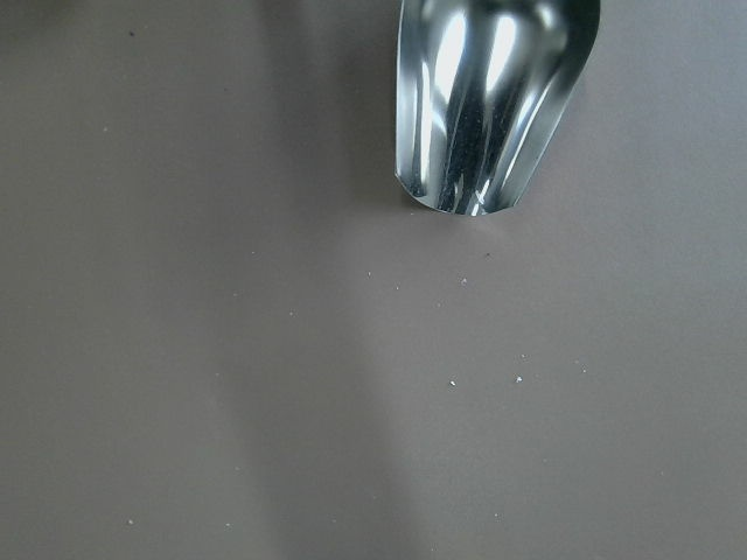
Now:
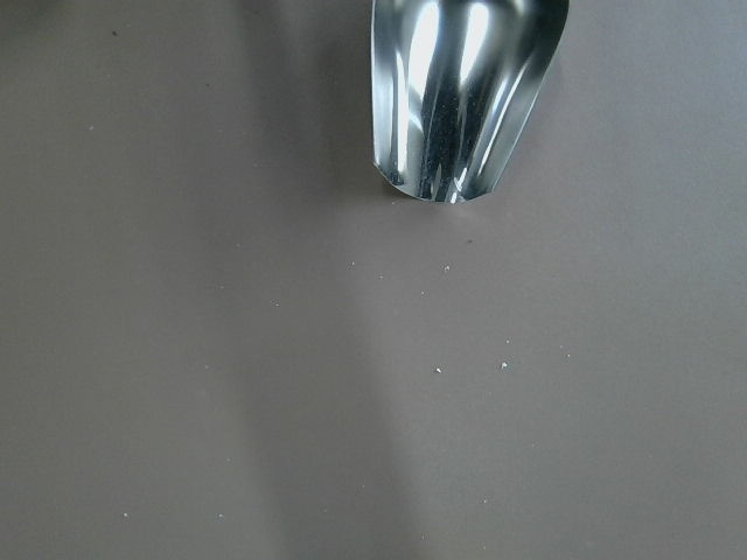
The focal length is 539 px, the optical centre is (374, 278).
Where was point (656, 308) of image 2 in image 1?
[673, 326]
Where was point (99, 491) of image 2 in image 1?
[104, 498]
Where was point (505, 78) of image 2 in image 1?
[531, 93]
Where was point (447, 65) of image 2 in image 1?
[472, 77]
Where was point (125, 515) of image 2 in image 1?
[129, 522]
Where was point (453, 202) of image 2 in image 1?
[474, 215]
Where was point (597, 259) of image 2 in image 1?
[615, 276]
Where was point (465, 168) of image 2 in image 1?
[487, 181]
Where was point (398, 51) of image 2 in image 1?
[424, 62]
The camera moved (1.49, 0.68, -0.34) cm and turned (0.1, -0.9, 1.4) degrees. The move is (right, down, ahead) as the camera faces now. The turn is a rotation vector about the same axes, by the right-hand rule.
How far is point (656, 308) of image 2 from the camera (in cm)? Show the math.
In image 1: (673, 326)
Lens distortion: small
Without the rotation = (673, 326) rotated by (-0.1, 0.9, -1.4) degrees = (685, 320)
Shift in x = 685 − 656 = 29 px
Pixels from centre = 685 − 374 = 311 px
Depth = (focal length × move right − pixels from centre × move ahead) ÷ shift = (539 × 1.49 − 311 × (-0.34)) ÷ 29 = (803.11 − (-105.74)) ÷ 29 = 908.85 ÷ 29 = 31.3 cm
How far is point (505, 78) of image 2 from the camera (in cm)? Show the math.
In image 1: (531, 93)
Lens distortion: small
Without the rotation = (531, 93) rotated by (-0.1, 0.9, -1.4) degrees = (536, 89)
Shift in x = 536 − 505 = 31 px
Pixels from centre = 536 − 374 = 162 px
Depth = (focal length × move right − pixels from centre × move ahead) ÷ shift = (539 × 1.49 − 162 × (-0.34)) ÷ 31 = (803.11 − (-55.08)) ÷ 31 = 858.19 ÷ 31 = 27.7 cm
